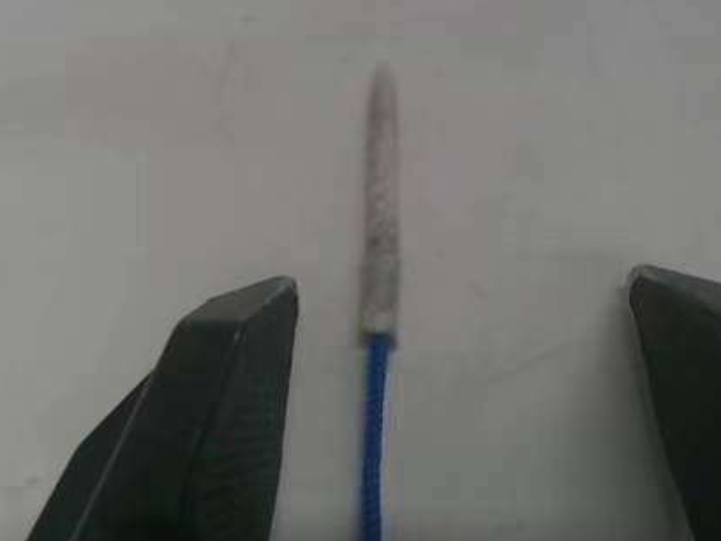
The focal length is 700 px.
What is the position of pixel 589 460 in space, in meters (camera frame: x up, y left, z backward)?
(-0.025, -0.031, -0.093)

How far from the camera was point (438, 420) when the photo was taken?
0.316 ft

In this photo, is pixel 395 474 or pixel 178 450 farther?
pixel 395 474

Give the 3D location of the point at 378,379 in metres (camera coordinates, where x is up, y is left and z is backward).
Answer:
(-0.015, -0.003, -0.100)

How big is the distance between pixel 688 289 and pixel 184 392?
57mm

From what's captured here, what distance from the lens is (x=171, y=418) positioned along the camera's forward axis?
0.07 meters

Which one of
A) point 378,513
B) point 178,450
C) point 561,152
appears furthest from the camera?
point 561,152

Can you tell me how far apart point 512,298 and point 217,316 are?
4.7cm

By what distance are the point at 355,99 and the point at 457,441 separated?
63 millimetres

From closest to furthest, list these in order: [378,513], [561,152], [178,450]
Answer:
[178,450], [378,513], [561,152]

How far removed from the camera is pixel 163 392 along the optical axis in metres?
0.07

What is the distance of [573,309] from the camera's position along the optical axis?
4.05 inches

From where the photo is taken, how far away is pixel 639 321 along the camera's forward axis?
86 millimetres

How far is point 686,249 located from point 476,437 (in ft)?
0.15

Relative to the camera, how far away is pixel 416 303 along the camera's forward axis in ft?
0.34

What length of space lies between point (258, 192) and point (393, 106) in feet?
0.10

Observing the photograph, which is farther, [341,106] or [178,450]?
[341,106]

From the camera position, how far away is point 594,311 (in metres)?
0.10

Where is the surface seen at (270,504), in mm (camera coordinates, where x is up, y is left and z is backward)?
(-29, 11, -89)

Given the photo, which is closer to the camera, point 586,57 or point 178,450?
point 178,450

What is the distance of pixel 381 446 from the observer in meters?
0.10

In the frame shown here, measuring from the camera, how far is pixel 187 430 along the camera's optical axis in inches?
2.53

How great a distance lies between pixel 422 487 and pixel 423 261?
0.03 meters
